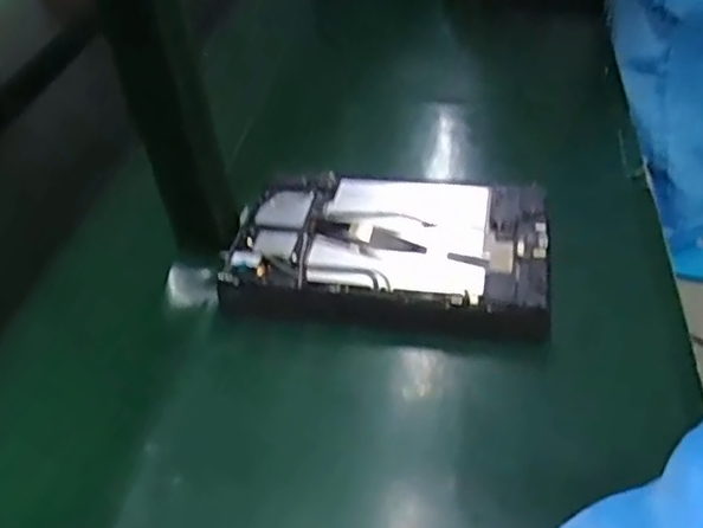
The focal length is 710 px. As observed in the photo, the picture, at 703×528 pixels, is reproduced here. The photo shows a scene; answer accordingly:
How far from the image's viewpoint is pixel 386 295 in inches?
20.13

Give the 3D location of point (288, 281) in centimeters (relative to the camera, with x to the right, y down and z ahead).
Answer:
(-4.7, 1.3, 52.7)

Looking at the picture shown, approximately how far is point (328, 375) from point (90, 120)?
52.1cm

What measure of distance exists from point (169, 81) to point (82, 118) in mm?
424

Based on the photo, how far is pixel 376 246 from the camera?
547 millimetres

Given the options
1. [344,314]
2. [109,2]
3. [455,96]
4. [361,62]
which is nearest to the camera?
[109,2]

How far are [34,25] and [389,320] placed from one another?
111.6 centimetres

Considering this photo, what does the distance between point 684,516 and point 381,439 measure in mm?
255

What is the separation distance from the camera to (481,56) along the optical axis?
3.182ft

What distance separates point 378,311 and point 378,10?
2.457 feet

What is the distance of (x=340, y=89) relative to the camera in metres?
1.307

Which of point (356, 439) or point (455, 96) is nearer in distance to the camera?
point (356, 439)

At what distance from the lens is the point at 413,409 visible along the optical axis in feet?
1.715

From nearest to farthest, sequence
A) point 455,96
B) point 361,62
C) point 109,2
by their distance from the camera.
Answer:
point 109,2, point 455,96, point 361,62

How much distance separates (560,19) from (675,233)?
304mm

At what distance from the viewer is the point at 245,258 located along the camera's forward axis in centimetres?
54.9

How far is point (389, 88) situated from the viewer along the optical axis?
1.184 meters

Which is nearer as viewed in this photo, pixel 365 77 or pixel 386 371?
pixel 386 371

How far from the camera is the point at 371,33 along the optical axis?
1.129 metres

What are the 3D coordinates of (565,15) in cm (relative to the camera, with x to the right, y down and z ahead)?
(26.3, -30.5, 87.7)

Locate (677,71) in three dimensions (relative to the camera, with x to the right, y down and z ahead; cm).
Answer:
(36.3, -21.4, 79.3)

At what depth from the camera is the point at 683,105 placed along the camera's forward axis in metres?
0.819
